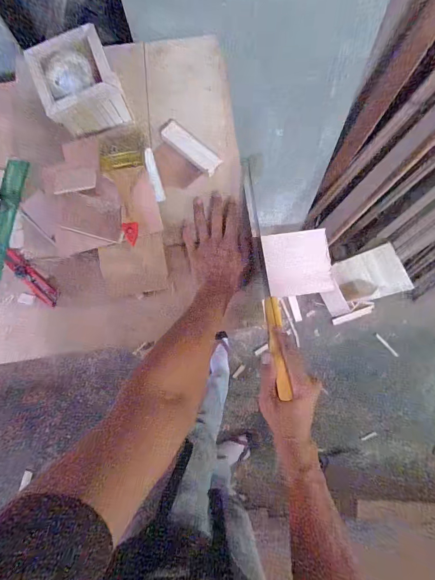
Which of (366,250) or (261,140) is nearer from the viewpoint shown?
(261,140)

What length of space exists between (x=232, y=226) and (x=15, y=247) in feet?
1.296

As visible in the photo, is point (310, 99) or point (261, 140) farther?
point (261, 140)

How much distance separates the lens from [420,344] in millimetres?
1326

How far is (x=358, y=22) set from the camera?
1.844 ft

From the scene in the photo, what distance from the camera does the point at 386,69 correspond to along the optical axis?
0.777 meters

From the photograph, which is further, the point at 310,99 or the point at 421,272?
the point at 421,272

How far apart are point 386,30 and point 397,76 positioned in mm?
111

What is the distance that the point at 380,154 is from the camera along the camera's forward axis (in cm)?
92.7

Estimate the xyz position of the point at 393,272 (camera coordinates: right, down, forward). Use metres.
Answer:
(0.650, -0.064, 1.074)

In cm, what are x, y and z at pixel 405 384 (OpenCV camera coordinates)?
(83.8, 42.0, 129.9)

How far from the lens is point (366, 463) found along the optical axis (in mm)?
1261

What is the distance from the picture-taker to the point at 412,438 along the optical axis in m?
1.273

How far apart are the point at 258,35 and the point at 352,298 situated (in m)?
0.959

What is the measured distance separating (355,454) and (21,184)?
4.954ft

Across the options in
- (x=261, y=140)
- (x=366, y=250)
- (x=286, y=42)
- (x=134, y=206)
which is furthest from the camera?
(x=366, y=250)

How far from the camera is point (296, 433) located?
1.209ft

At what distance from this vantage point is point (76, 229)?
0.501 metres

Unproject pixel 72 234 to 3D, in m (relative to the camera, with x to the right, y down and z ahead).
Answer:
(-0.252, -0.095, 0.505)

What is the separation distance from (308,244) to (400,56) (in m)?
0.630

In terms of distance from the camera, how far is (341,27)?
0.578m

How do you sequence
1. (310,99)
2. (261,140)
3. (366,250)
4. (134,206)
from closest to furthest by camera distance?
(134,206)
(310,99)
(261,140)
(366,250)

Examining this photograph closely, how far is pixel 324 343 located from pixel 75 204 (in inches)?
45.08
